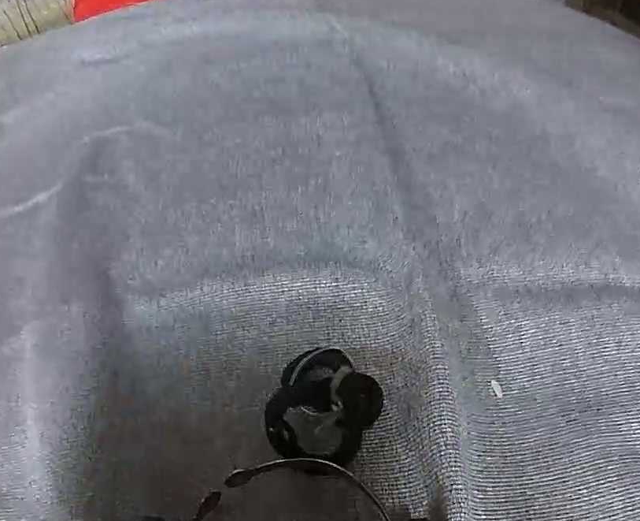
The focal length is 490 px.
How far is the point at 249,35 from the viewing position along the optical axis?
386mm

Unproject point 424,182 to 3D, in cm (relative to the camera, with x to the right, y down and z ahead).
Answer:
(4.5, -3.5, 20.7)

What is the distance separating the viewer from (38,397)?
15.0 centimetres

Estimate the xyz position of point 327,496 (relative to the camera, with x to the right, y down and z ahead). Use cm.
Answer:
(0.2, 6.1, 11.5)

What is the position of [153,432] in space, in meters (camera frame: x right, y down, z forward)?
(-0.051, 0.051, 0.135)

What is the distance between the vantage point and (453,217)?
190 millimetres

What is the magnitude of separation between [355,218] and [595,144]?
0.447ft

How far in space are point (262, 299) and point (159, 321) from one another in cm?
3.8

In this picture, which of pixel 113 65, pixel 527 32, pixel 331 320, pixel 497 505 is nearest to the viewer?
pixel 497 505

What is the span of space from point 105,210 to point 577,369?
0.719 ft

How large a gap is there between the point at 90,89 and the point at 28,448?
14.35 inches

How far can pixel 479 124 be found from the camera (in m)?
0.23

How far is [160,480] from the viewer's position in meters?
0.12

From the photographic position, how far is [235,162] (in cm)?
23.6

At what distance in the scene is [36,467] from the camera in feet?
0.43

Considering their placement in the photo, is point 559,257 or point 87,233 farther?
point 87,233

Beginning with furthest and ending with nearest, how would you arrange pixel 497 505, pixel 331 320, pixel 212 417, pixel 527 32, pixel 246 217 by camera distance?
pixel 527 32
pixel 246 217
pixel 331 320
pixel 212 417
pixel 497 505

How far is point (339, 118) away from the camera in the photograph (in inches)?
9.91

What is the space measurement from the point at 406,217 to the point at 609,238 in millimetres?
86

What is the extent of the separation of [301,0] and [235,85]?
0.729ft

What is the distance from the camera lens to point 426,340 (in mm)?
150

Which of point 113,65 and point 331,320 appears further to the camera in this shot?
point 113,65

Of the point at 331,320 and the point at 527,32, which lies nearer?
the point at 331,320
